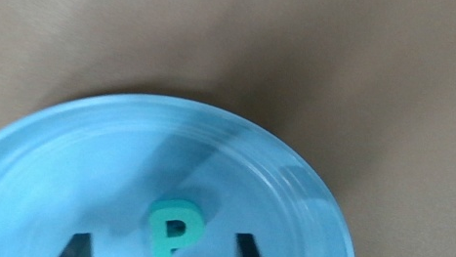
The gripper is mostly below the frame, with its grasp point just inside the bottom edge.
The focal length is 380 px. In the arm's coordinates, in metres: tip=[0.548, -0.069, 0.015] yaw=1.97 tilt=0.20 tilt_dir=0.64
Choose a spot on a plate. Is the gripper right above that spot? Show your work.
Plate: at (19, 182)
Spot straight below the gripper: (163, 238)
Gap right in the image ≈ -0.062 m
Gap up in the image ≈ 0.030 m
Image right, in the arm's axes = (cos(yaw), sin(yaw)) = (cos(1.97), sin(1.97)) = (-0.389, 0.921)
Image up, in the arm's axes = (-sin(yaw), cos(yaw)) = (-0.921, -0.389)
Move = gap right · image right + gap up · image up = -0.062 · (-0.389, 0.921) + 0.030 · (-0.921, -0.389) = (-0.004, -0.069) m
New position = tip + move = (0.548, -0.069) + (-0.004, -0.069) = (0.544, -0.138) m
Distance to move = √((-0.004)² + (-0.069)²) = 0.069 m
Lined up (within 0.02 m)? 0.069 ≥ 0.02, so no
